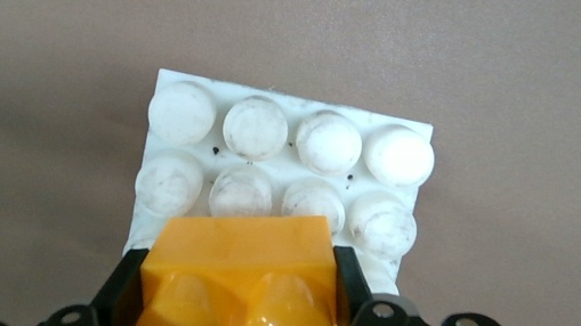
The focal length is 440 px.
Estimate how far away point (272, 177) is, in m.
0.20
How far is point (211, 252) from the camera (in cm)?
14.0
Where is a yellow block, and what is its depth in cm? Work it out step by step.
Location: (232, 283)
Endpoints: (143, 292), (335, 292)
Size in the image = 335 - 143 = 192 px
Actual size: about 5.8 cm
Depth = focal length * actual size / size in the image = 440 * 5.8 / 192 = 13.3 cm
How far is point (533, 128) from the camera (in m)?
0.21
